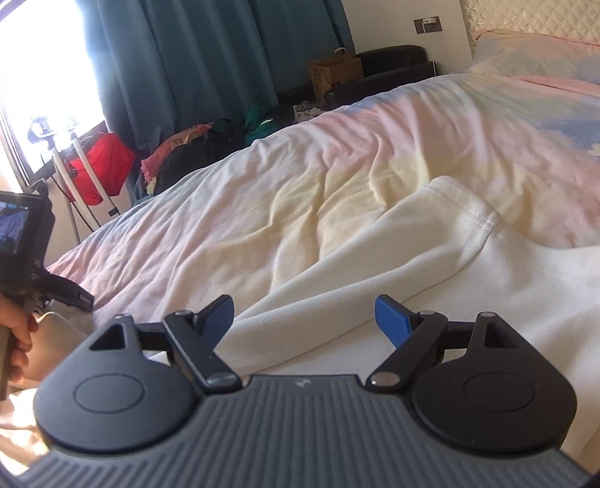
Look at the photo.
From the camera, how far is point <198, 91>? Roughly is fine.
1296 millimeters.
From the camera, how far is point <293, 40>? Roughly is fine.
1401 millimeters.
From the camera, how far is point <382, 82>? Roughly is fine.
1006 millimeters.
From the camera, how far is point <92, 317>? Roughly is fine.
259 millimeters.
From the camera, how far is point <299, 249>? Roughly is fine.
273 millimeters.
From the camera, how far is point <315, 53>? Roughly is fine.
1496 millimeters.
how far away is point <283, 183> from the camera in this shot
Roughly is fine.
402 millimeters.
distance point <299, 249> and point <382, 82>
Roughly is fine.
1024 millimeters.
